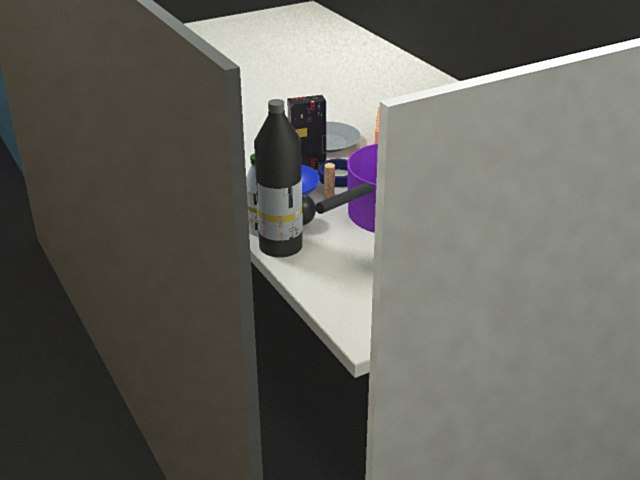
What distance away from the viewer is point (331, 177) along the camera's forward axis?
1.871 metres

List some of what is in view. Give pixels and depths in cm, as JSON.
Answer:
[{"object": "bottle", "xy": [278, 184], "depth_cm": 161.4}, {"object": "box", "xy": [309, 127], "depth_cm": 194.8}]

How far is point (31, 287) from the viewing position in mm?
2759

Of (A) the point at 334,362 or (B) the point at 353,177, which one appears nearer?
(B) the point at 353,177

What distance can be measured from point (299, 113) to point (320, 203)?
0.396 meters

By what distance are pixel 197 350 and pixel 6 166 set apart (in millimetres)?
2257

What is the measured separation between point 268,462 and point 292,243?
0.704 meters

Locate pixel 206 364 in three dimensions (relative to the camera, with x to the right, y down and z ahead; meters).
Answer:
(-0.194, 0.213, 1.481)

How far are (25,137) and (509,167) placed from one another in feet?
5.844

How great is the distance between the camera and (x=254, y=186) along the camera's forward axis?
1705 mm

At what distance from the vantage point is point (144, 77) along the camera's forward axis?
1343 millimetres

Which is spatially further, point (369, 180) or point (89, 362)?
point (89, 362)

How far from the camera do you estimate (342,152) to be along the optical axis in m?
2.084

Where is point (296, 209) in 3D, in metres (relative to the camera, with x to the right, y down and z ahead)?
(-0.045, -0.059, 1.662)

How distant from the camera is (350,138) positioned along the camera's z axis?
6.977 feet

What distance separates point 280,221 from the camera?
1658mm

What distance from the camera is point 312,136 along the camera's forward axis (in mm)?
1962
